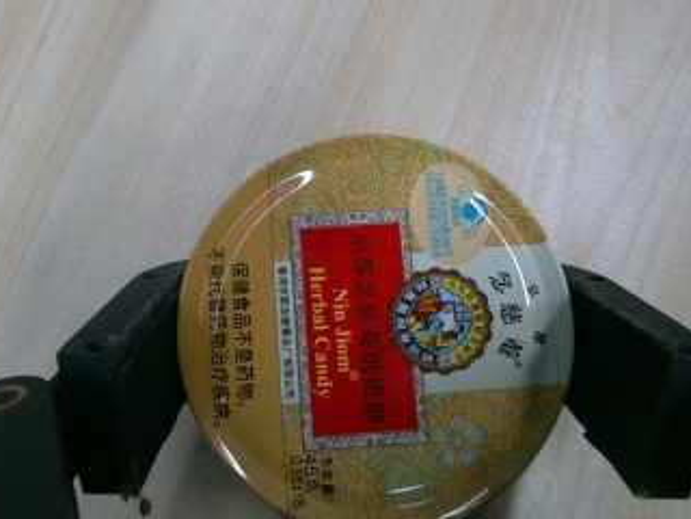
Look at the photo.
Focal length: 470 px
Camera-wise, the spot at x=601, y=288 or the spot at x=22, y=174, which is closer?
spot at x=601, y=288
Camera-wise, the spot at x=264, y=31 or the round gold candy tin @ x=374, y=329, which is closer?
round gold candy tin @ x=374, y=329
Camera-wise, the spot at x=366, y=245 or the spot at x=279, y=91, which is closer?
spot at x=366, y=245
Camera-wise, the spot at x=214, y=202 or the spot at x=333, y=288, which is closer?
spot at x=333, y=288
